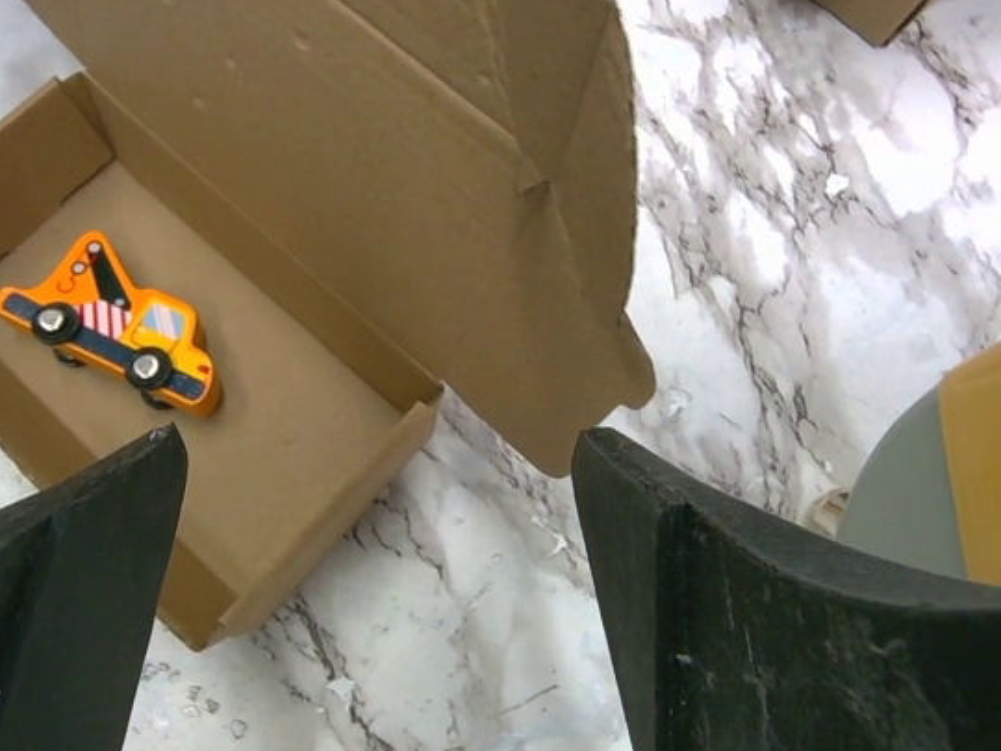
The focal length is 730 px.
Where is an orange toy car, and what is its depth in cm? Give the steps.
Position in the image: (88, 312)
Edges: (51, 274), (218, 401)
Apparent size = sqrt((218 - 51)^2 + (401 - 274)^2) = 210 px
Physical size: about 8.0 cm
Depth = focal length * physical size / apparent size = 730 * 8.0 / 210 = 27.8 cm
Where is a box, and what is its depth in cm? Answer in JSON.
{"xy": [343, 127], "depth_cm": 18.4}
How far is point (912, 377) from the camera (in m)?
0.283
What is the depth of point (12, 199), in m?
0.276
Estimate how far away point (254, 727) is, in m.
0.246
